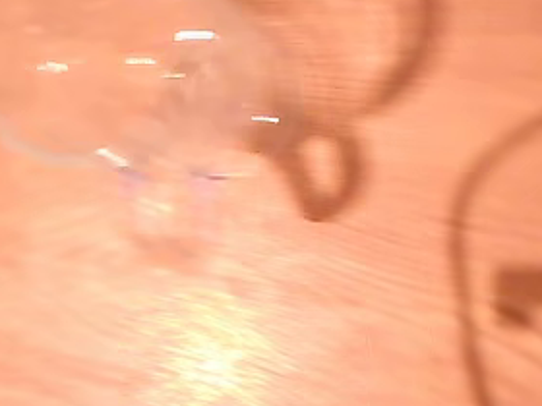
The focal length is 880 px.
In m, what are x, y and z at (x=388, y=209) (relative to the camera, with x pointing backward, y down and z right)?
(-0.292, 0.002, 0.039)

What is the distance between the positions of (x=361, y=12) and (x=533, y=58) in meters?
0.06

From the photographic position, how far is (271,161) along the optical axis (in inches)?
11.89

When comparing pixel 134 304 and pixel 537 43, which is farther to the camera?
pixel 134 304

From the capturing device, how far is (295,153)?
30.0 cm

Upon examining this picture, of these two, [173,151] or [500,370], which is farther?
[173,151]

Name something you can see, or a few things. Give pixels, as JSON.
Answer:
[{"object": "glass cup", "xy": [107, 24]}]

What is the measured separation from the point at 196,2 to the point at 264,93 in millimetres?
41

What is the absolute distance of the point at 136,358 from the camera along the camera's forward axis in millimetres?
310

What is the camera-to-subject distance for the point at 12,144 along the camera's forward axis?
0.33 m

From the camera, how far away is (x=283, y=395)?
0.30 metres

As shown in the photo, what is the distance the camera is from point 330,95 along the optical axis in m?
0.30

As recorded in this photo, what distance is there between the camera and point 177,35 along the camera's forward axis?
313mm

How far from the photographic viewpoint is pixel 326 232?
0.30 meters

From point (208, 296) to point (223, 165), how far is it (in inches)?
1.82

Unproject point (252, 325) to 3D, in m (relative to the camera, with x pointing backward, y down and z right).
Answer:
(-0.301, 0.042, -0.006)

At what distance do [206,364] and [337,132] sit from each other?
0.302 ft

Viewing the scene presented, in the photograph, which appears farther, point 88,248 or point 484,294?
point 88,248
